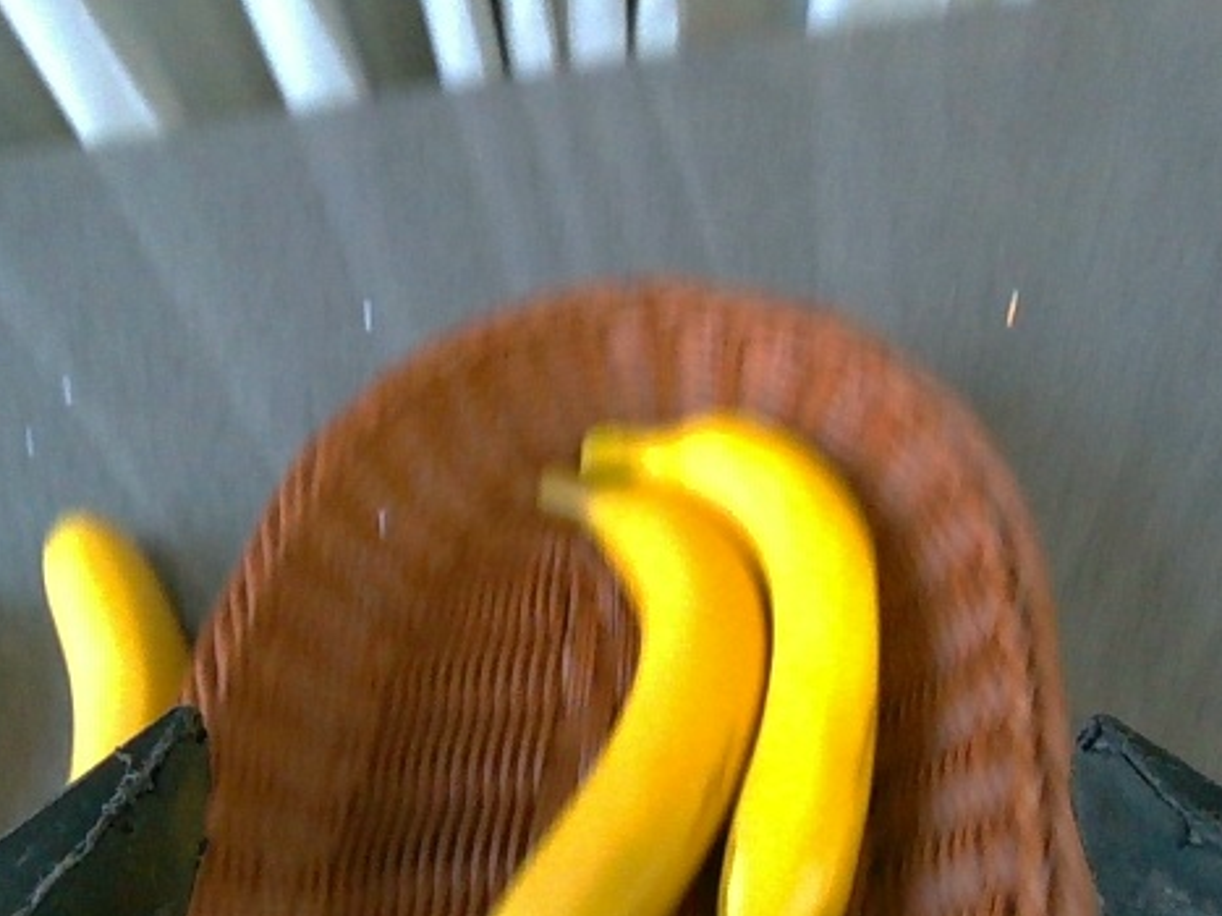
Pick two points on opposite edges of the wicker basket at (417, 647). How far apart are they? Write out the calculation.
Physical size: about 23.2 cm
Edge pixels: (200, 702), (1061, 702)
Size in the image = 1061 - 200 = 861 px
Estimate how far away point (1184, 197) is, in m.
0.44
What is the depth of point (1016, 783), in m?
0.25
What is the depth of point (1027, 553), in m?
0.28
